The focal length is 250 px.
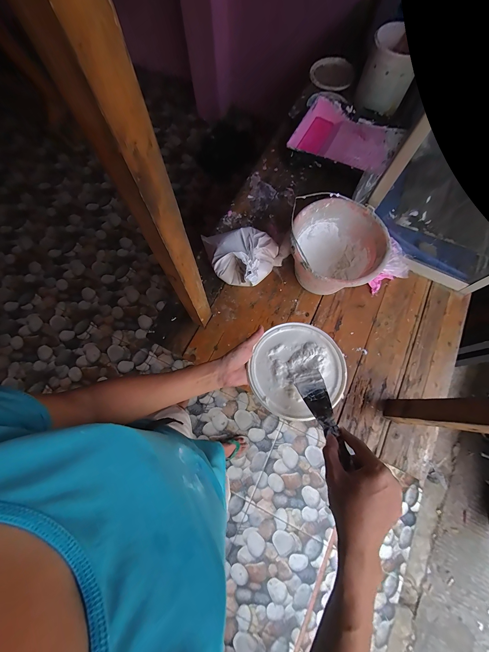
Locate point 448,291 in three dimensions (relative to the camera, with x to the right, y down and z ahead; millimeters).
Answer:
(608, -103, 742)

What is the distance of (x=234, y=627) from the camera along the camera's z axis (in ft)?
3.483

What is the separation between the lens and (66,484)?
18.8 cm

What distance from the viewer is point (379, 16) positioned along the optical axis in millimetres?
921

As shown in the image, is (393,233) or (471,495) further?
(471,495)

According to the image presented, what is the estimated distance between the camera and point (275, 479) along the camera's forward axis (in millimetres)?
1224

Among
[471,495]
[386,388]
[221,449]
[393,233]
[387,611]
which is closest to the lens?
[221,449]

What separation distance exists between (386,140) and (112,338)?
1.515 meters

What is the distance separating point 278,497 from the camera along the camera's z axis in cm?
120.2

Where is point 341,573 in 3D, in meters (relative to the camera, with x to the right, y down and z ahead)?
(0.098, 0.250, 0.252)

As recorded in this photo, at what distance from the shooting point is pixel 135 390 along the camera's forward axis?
0.390 m

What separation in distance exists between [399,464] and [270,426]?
0.749 meters

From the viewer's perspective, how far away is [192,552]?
218mm

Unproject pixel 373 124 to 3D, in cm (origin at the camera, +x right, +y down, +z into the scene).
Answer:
(44.4, -69.3, 85.7)

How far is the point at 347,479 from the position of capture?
0.288 meters

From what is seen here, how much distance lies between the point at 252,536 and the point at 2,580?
133.7cm

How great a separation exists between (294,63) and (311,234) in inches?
60.18

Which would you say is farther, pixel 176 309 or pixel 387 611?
pixel 387 611

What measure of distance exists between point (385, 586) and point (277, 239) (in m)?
1.633

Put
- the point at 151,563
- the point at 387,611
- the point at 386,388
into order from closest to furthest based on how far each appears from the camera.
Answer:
the point at 151,563 < the point at 386,388 < the point at 387,611

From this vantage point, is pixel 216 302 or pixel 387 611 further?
pixel 387 611

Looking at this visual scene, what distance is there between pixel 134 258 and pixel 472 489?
2311mm

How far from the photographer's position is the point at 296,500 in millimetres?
1197
